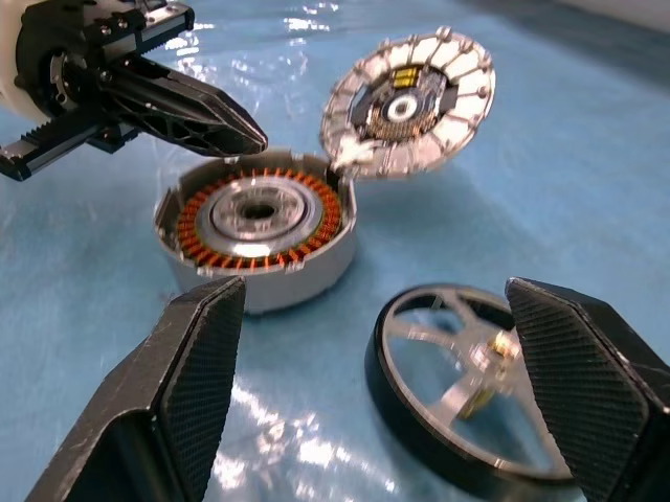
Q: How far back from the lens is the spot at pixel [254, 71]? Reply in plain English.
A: Estimated at 41.5cm.
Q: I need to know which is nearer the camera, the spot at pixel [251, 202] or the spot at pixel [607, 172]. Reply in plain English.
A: The closer one is the spot at pixel [251, 202].
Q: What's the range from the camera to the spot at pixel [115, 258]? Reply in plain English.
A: The spot at pixel [115, 258] sits about 22.6cm away.
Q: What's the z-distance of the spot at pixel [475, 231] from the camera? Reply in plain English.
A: I'd estimate 23.3cm.
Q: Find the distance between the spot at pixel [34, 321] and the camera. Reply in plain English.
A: Estimated at 19.7cm.
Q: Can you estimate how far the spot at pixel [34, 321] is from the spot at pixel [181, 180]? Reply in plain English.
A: Just about 9.9cm.
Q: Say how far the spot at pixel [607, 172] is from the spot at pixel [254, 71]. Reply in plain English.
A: It comes to 32.7cm.
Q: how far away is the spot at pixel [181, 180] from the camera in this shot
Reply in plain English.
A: 20.5cm or so.
